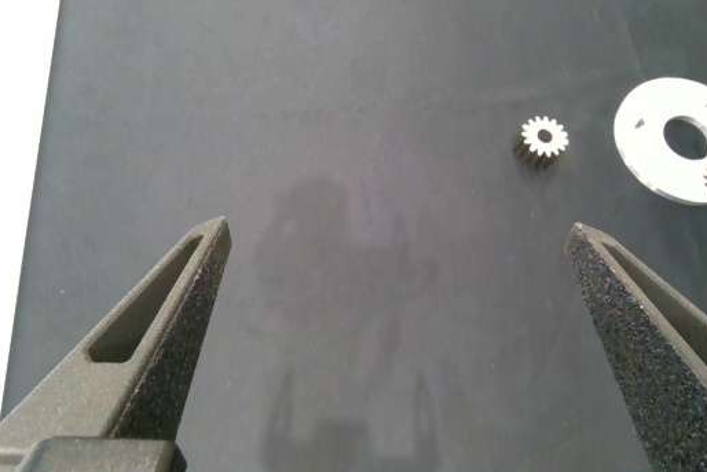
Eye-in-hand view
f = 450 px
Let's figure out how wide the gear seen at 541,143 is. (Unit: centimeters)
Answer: 3.9 centimeters.
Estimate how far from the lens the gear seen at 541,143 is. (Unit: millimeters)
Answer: 405 millimeters.
